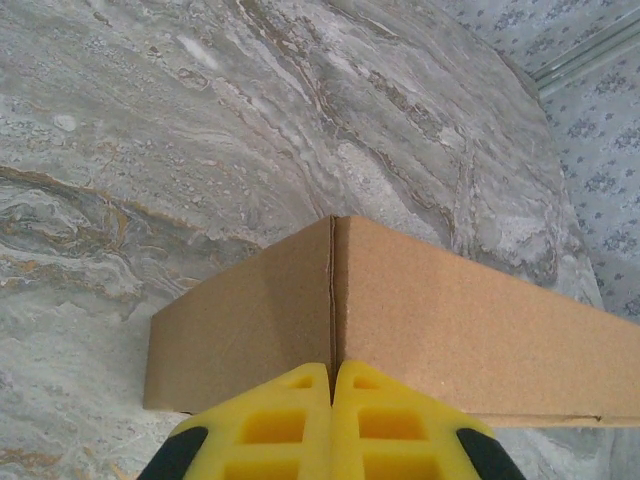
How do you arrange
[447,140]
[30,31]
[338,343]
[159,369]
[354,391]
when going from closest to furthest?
[354,391], [338,343], [159,369], [30,31], [447,140]

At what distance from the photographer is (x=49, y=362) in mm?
184

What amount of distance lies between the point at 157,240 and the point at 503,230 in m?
0.422

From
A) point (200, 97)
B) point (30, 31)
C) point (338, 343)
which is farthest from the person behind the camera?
point (200, 97)

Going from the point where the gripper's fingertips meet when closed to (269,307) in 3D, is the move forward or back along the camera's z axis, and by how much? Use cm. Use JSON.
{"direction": "forward", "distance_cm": 3.1}

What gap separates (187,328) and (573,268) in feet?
2.036

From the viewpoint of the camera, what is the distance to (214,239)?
0.835 ft

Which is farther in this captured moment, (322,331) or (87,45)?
(87,45)

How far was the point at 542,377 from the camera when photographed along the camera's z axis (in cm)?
14.3

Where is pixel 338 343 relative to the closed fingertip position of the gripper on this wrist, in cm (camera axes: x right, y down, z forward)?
(0.2, -1.0, 0.4)

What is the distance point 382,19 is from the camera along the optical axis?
0.471 metres

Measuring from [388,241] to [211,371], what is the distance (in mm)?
85

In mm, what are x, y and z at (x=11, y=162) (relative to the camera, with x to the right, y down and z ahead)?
(-160, -40, 198)

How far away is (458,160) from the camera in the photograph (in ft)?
1.581

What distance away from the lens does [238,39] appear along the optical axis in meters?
0.318

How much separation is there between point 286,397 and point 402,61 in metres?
0.476

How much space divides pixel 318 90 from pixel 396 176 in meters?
0.112

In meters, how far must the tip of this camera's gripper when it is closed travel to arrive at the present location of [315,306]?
0.022

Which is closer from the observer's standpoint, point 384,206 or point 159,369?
point 159,369

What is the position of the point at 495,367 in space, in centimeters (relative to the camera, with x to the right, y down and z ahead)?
(5.6, 4.2, 12.8)

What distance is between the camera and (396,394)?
75 mm

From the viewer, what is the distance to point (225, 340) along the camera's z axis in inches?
5.61

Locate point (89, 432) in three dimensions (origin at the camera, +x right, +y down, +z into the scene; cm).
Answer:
(-11.3, 9.2, 18.6)

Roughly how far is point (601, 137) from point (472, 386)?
808mm

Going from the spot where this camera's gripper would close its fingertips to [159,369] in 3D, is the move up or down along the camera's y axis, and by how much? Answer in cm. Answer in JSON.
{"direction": "down", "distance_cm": 2.8}

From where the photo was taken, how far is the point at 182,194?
250 mm

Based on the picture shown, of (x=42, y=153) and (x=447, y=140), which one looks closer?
(x=42, y=153)
